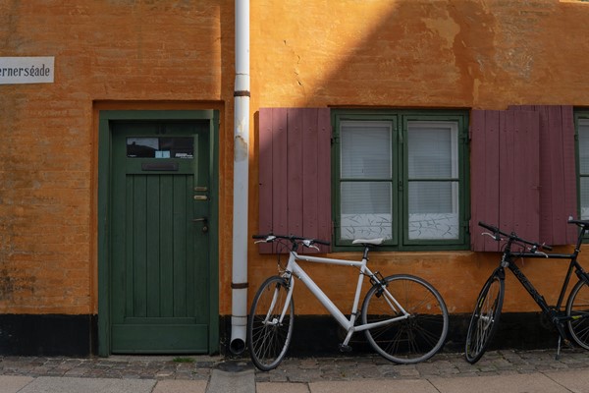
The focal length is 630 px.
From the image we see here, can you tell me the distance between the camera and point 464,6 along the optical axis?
5969 mm

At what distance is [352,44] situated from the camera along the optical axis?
5895 mm

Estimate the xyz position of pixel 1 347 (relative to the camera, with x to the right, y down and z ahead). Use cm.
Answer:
(-268, 138, 573)

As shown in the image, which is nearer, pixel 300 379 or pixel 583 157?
pixel 300 379

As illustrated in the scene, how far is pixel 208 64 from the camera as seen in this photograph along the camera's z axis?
5.78m

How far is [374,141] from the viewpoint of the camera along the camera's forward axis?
19.9 feet

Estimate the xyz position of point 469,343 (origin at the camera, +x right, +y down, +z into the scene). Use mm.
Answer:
(1582, 1325, 5656)

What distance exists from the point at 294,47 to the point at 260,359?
9.36 ft

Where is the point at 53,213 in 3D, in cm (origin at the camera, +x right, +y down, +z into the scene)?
(-221, 16, 574)

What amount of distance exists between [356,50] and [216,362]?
316 centimetres

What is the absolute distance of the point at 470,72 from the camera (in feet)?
19.5

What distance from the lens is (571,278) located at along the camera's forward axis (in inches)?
237

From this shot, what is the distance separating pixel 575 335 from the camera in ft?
19.0

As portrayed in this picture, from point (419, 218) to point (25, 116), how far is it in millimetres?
3811

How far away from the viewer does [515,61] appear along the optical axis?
19.7 feet

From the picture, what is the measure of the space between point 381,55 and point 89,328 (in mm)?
3707

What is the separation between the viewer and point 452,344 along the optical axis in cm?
592

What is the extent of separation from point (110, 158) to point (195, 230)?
41.1 inches

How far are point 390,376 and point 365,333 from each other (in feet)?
1.47
